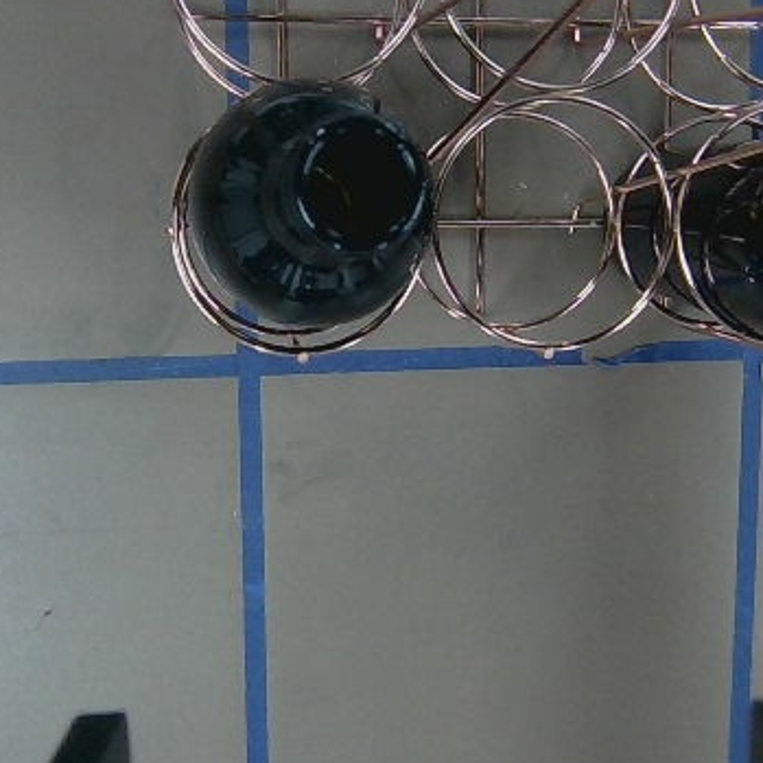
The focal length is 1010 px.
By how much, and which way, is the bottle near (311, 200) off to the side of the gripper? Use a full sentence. Centering the tool tip on the bottle near (311, 200) calls for a sideways translation of 21 millimetres left.
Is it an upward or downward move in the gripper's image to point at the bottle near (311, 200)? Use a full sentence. As shown by the wrist cam, the gripper reaches the bottle near (311, 200) in aim by moving up.
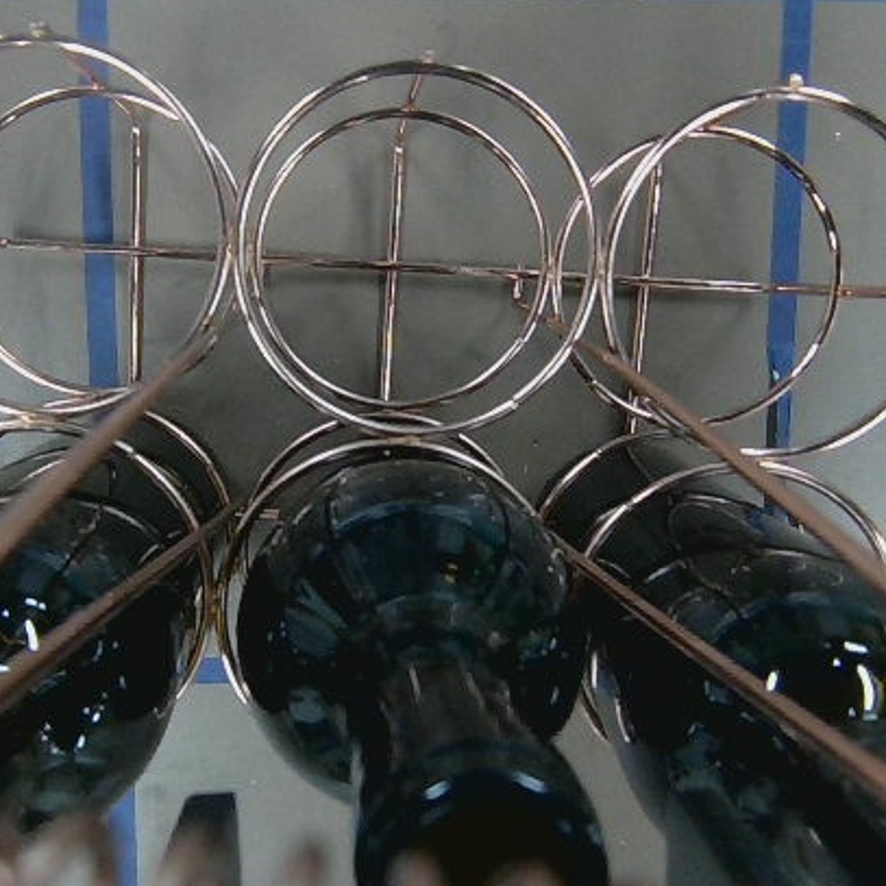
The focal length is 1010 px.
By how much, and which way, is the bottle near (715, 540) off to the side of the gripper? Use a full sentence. Centering the tool tip on the bottle near (715, 540) calls for a sideways translation of 69 millimetres right.
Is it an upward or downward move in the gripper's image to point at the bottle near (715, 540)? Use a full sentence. As shown by the wrist cam, the gripper reaches the bottle near (715, 540) in aim by moving up.
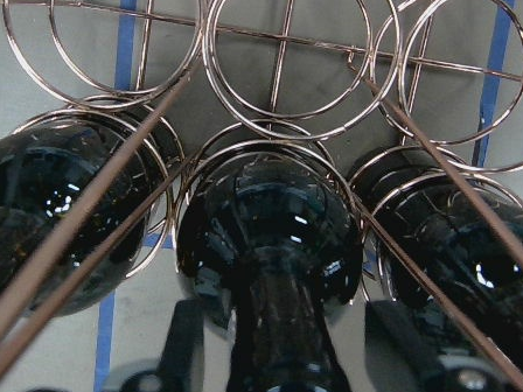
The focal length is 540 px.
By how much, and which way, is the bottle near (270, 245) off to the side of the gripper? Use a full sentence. Centering the tool tip on the bottle near (270, 245) calls for a sideways translation of 3 millimetres left.
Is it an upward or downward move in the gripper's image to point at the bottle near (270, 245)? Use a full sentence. As shown by the wrist cam, the gripper reaches the bottle near (270, 245) in aim by moving up.
